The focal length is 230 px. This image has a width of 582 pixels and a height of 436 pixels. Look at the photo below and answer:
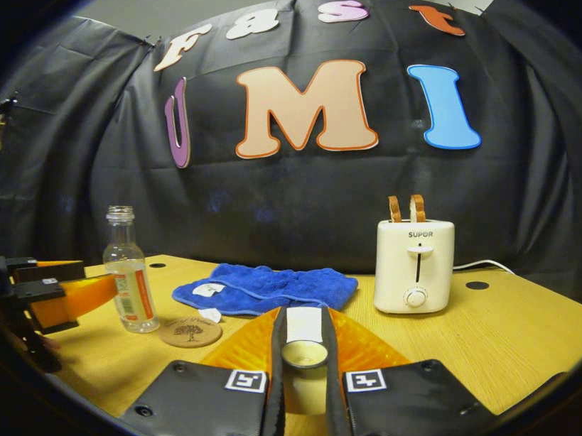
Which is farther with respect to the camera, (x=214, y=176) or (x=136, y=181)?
(x=136, y=181)

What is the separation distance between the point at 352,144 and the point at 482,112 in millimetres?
413

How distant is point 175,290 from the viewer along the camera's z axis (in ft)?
1.39

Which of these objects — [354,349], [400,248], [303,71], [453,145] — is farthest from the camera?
[303,71]

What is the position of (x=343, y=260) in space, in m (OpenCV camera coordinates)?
(0.141, 0.131, 0.588)

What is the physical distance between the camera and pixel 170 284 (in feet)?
1.61

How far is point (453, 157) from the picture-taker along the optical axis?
0.44 meters

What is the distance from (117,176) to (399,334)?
1110mm

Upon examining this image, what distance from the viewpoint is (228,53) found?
603 millimetres

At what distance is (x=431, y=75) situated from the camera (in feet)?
1.39

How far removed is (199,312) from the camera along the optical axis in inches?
13.48

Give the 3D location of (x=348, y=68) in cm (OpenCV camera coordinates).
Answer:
(15.5, -48.0, 49.1)

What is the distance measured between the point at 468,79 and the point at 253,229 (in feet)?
2.78

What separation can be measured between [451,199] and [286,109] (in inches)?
20.22

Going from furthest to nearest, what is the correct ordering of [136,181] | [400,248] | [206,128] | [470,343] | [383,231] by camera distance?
[136,181]
[206,128]
[383,231]
[400,248]
[470,343]

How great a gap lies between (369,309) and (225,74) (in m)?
0.87

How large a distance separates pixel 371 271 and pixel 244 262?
15.04 inches

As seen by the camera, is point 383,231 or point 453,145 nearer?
point 383,231

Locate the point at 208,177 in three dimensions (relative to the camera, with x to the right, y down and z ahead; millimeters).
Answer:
(-261, -143, 666)

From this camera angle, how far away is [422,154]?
47.5 centimetres

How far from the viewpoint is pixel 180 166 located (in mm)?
684

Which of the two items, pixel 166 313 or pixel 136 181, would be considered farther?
pixel 136 181

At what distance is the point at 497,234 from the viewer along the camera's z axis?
0.41 meters
